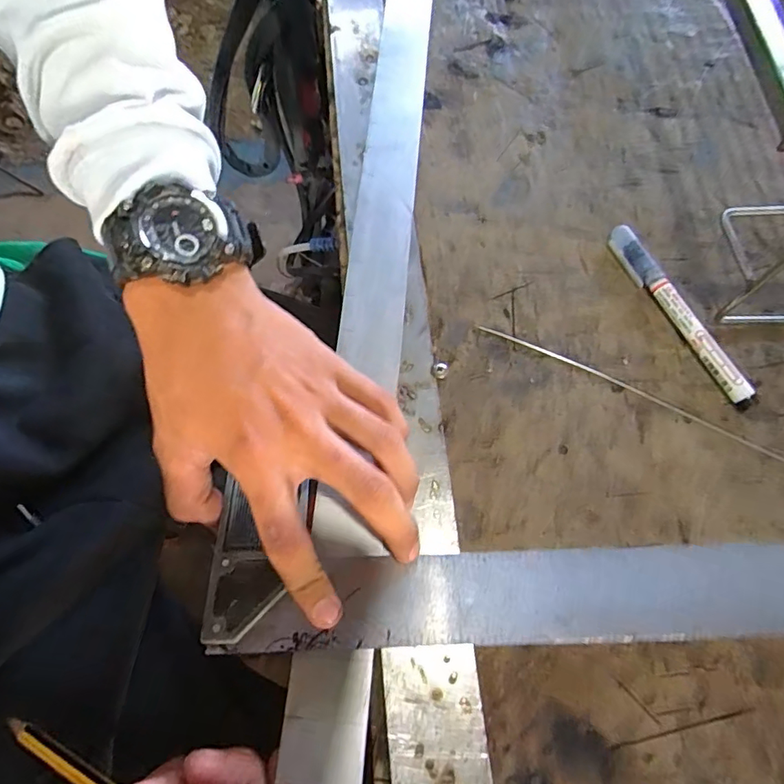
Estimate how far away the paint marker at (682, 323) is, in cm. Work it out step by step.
Edge pixels: (612, 229), (749, 406)
Physical span across the view ~ 14.0 cm
Span in pixels = sqrt((749 - 612)**2 + (406 - 229)**2) = 224 px
Focal length ~ 500 px
Depth = focal length * physical span / span in pixels = 500 * 14.0 / 224 = 31.2 cm
